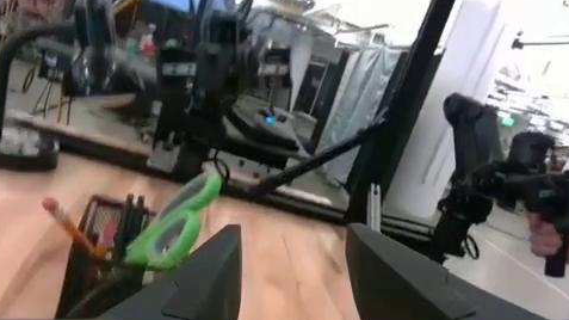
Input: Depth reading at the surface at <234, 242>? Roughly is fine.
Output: Estimated at 0.1 metres.
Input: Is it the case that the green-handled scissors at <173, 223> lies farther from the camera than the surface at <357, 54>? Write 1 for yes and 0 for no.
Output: 0
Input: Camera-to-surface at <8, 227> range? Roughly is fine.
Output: Looks like 0.3 metres.
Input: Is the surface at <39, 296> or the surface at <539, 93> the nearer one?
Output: The surface at <39, 296>.
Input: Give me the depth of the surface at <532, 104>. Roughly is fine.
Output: Roughly 3.0 metres.
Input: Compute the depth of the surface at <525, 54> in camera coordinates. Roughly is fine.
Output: About 3.0 metres from the camera.
